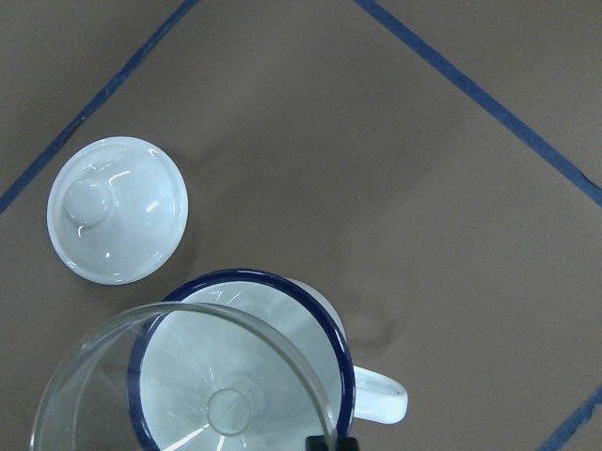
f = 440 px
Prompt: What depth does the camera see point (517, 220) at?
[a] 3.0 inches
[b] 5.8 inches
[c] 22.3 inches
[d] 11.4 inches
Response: [d]

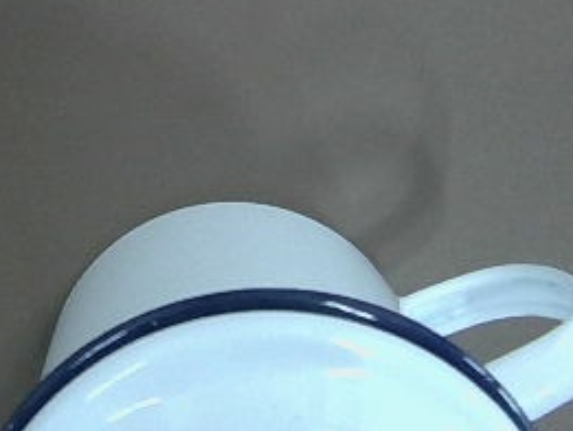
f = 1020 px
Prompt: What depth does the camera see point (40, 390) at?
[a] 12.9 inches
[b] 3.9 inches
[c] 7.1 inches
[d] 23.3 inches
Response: [c]

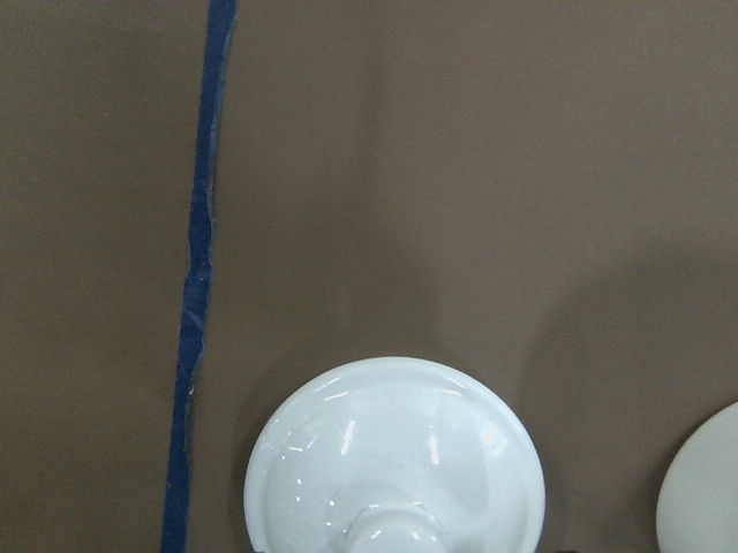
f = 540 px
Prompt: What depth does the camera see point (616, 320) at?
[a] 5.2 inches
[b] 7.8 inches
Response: [b]

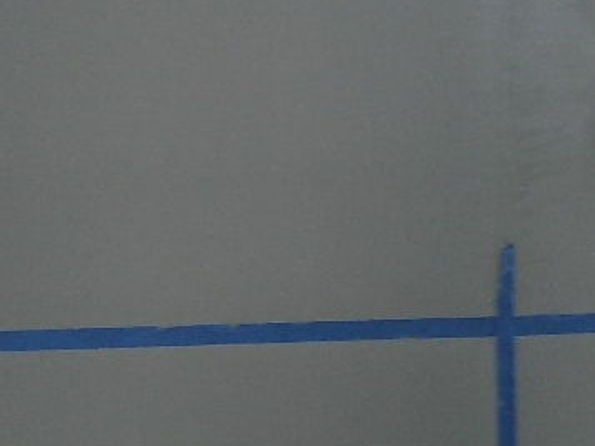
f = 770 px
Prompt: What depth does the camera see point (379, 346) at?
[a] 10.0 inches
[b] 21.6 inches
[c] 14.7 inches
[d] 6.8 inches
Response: [c]

